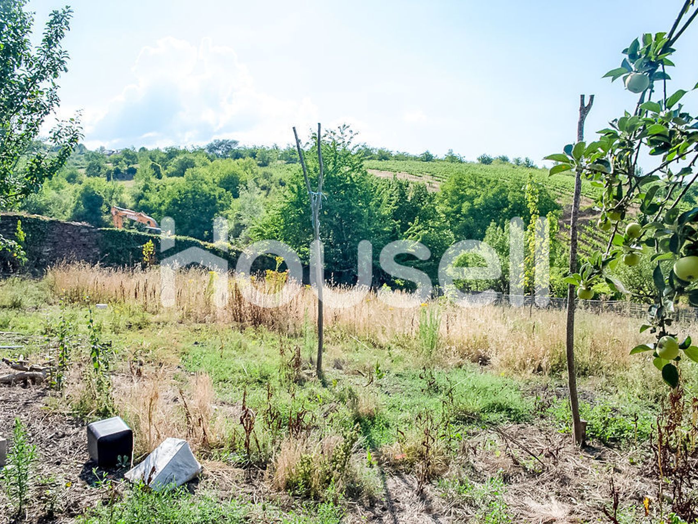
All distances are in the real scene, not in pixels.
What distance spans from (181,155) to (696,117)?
76929mm

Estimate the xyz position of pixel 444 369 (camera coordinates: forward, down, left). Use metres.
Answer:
(5.40, 1.28, -1.14)

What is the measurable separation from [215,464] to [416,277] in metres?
18.5

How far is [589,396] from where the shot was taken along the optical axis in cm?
449

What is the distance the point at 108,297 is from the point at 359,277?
1041 centimetres

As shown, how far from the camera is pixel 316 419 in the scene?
11.8ft

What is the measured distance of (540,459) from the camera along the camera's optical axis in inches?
122

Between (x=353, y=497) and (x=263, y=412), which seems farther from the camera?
(x=263, y=412)

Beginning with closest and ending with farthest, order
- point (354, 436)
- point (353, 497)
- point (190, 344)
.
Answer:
point (353, 497) < point (354, 436) < point (190, 344)

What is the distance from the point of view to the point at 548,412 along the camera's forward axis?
3959 mm

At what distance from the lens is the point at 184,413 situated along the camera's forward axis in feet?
11.4

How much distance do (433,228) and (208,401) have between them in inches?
780

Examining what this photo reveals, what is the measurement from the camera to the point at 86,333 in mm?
5887

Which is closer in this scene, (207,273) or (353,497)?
(353,497)

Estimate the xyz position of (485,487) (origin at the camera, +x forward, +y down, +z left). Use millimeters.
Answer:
(2682, 1335, -811)

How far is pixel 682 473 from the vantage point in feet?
8.00

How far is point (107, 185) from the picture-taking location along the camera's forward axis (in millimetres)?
56473

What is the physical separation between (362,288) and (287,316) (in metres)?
3.45

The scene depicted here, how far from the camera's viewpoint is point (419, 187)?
25482 mm

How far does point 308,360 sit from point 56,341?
10.0 ft

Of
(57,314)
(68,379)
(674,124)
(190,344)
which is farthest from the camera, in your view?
(57,314)

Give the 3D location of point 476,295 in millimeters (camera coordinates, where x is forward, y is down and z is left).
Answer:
(12597, 918, -3546)

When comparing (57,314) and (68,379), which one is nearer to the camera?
(68,379)
